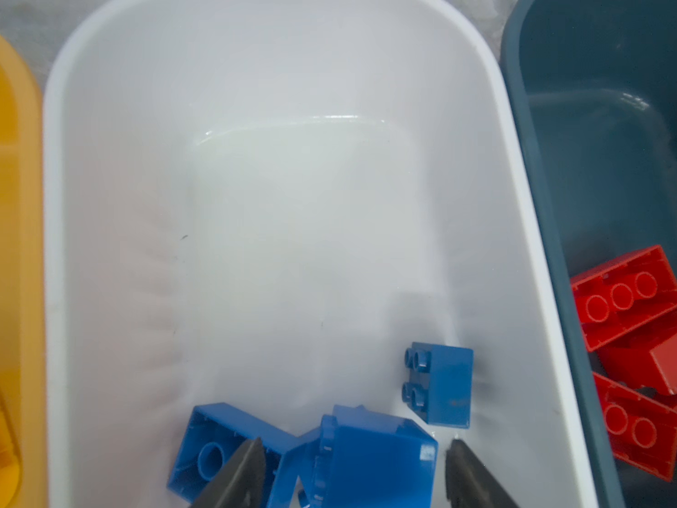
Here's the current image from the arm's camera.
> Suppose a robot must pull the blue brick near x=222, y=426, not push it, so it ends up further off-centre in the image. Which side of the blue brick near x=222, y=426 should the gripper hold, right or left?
Left.
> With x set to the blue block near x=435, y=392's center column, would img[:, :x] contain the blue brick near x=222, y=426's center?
Yes.
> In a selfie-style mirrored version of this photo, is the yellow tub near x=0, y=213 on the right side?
Yes.
